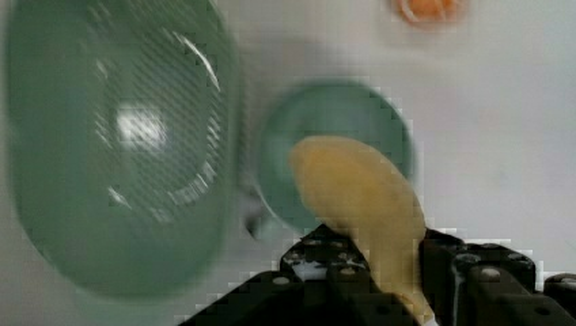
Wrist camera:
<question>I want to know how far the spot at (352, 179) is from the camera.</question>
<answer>Looks like 16 cm.</answer>
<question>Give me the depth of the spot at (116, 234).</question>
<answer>Somewhere near 34 cm.</answer>
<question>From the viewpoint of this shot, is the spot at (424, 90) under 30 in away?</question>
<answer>Yes.</answer>
